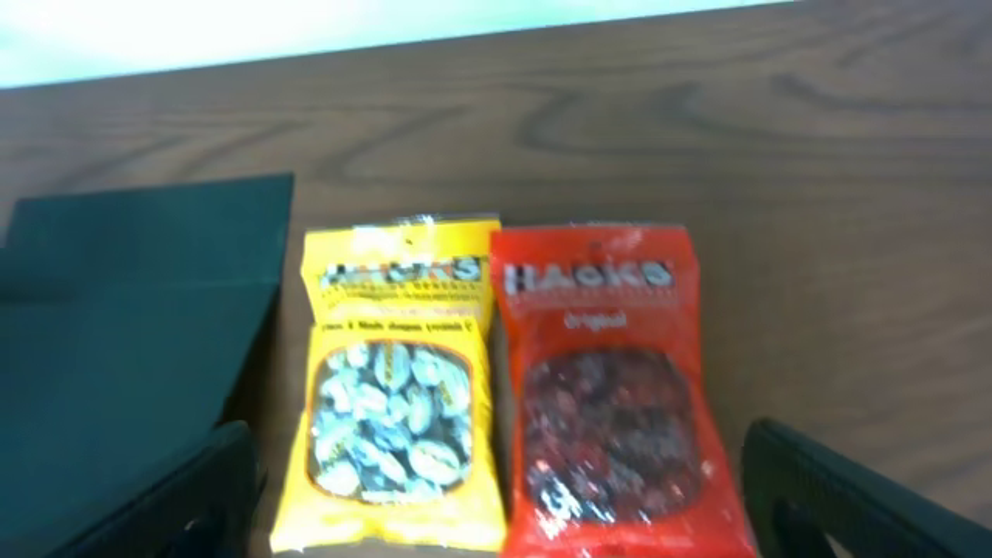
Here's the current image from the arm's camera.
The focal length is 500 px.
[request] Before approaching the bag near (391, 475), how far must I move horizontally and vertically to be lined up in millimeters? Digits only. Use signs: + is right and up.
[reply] -47, -111
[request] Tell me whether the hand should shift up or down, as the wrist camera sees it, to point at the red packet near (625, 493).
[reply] down
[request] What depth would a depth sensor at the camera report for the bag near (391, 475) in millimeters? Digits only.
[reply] 235
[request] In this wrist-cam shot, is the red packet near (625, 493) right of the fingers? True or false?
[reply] True
